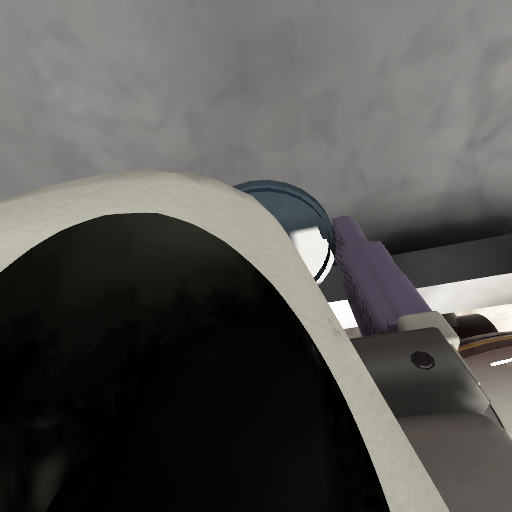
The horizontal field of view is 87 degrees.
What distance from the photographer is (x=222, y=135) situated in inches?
7.25

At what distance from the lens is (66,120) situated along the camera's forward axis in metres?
0.179

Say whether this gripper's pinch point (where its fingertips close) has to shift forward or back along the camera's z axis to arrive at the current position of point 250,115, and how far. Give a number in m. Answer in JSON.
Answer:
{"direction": "forward", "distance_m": 0.019}

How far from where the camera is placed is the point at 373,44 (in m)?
0.157

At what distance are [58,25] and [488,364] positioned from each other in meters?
0.450

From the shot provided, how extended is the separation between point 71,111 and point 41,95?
18 millimetres

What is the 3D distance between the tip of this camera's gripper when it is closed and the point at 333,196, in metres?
0.087

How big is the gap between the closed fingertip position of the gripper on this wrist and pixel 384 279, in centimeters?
7.4

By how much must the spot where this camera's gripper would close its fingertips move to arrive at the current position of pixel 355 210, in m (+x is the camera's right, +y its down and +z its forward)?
(0.074, -0.034, 0.058)

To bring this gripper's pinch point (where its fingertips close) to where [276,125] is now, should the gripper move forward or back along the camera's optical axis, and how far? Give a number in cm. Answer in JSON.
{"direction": "forward", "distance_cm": 2.3}

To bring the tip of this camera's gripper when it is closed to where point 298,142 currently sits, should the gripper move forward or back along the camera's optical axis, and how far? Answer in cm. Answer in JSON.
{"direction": "forward", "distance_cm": 2.9}

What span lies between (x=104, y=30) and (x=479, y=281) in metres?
0.277

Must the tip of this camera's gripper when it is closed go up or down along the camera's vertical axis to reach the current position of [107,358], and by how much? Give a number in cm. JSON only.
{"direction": "down", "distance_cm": 2.2}

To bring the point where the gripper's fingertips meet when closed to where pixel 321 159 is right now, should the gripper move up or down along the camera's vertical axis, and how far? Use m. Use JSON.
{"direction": "up", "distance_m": 0.067}

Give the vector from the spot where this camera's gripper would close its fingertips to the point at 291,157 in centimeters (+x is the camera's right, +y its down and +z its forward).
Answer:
(2.0, -6.8, 3.4)

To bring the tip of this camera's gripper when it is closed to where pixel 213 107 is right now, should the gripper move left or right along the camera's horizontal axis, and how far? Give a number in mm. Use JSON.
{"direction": "left", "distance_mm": 33}

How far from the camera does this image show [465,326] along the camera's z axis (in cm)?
44.8

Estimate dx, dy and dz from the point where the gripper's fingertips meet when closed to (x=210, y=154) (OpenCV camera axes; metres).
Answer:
(-0.037, -0.070, 0.033)

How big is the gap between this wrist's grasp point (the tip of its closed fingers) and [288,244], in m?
0.130

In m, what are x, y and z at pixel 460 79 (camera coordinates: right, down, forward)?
(0.126, -0.109, 0.167)
